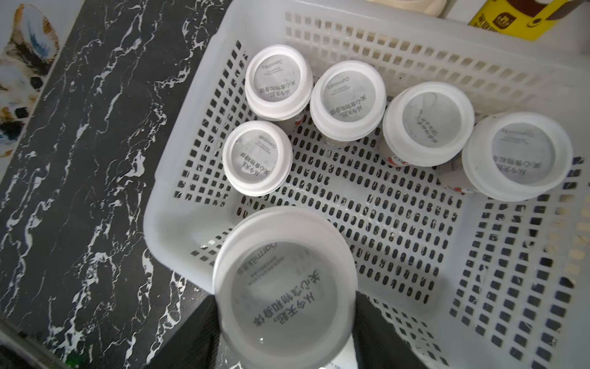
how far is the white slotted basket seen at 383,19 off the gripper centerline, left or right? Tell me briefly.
From here, 84 millimeters right.
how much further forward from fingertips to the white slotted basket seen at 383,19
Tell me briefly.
About 162 millimeters.
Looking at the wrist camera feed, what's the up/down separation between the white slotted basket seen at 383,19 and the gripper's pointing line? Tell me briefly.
130 millimeters up.
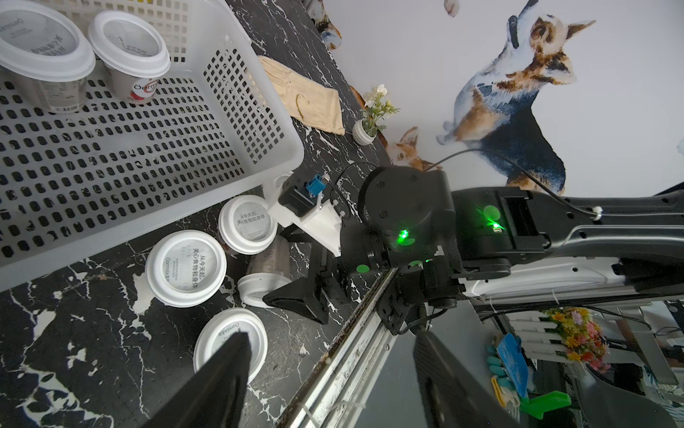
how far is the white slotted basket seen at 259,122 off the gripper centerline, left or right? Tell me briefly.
From here, 115 millimeters left.
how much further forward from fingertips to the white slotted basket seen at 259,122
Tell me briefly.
About 322 millimeters.
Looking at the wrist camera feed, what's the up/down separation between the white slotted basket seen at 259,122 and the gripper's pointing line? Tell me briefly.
33 millimeters up.
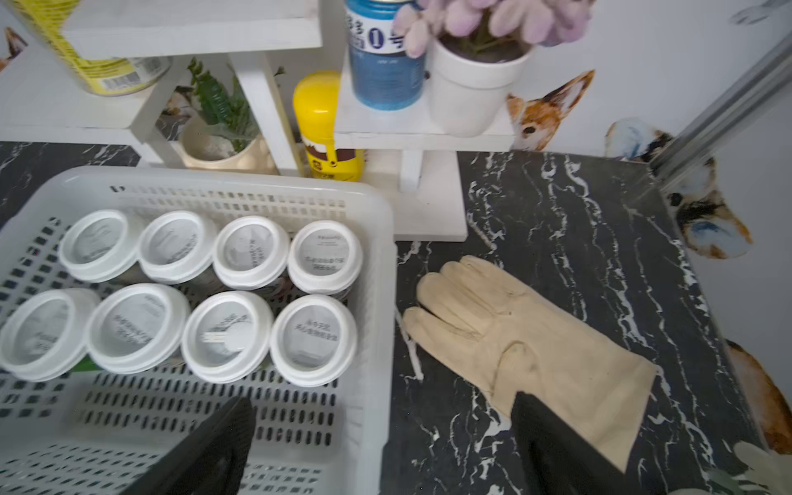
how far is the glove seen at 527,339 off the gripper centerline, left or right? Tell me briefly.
From here, 159 millimeters right.
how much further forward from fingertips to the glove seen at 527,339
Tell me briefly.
About 174 millimeters.
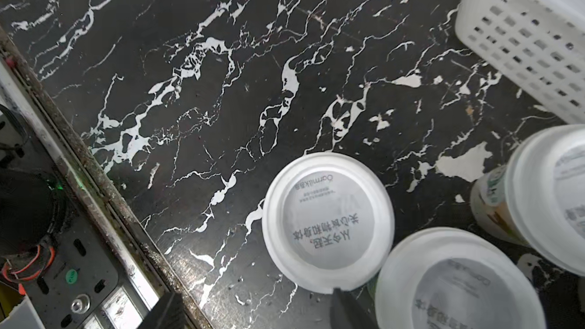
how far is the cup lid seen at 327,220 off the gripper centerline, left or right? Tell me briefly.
From here, 38 millimeters right.
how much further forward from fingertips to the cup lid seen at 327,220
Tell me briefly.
About 65 millimeters.
